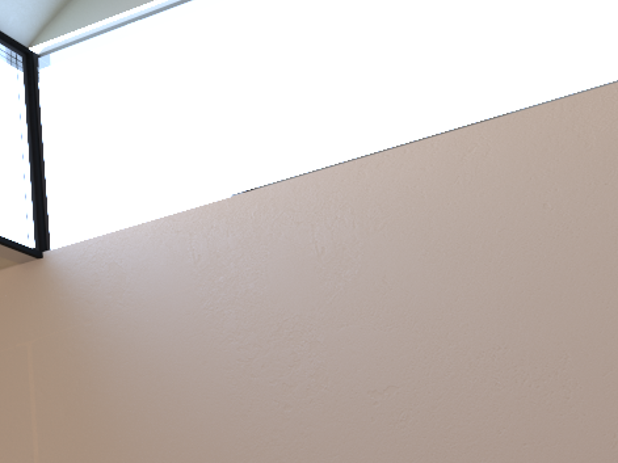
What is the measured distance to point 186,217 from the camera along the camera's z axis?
108 inches

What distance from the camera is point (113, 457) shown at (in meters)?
2.64

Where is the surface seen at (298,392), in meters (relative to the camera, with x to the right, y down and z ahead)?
(-0.02, 0.35, 2.49)

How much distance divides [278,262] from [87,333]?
1.72 feet

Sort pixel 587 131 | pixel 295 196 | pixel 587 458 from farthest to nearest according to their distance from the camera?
pixel 295 196 > pixel 587 131 > pixel 587 458

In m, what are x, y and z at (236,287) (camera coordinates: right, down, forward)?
(-0.16, 0.13, 2.63)

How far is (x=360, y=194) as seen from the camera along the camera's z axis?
101 inches

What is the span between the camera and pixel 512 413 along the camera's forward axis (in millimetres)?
2273

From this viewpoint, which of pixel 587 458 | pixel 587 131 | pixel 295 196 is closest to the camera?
pixel 587 458

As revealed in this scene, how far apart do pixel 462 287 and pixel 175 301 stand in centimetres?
69

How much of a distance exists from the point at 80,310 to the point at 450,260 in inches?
36.9

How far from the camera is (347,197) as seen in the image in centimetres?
259

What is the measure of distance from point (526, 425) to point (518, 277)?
0.30m

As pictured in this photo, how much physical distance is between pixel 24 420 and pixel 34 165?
2.20 feet

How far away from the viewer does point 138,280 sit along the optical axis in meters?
2.76

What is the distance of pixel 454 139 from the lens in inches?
99.2

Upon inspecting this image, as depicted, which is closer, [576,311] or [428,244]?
[576,311]

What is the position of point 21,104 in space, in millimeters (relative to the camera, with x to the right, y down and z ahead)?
(-761, -335, 3091)

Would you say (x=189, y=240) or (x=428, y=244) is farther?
(x=189, y=240)

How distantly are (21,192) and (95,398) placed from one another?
0.61m

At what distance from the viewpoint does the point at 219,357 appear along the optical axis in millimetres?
2596

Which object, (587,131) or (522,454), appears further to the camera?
(587,131)

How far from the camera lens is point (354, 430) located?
7.89 feet
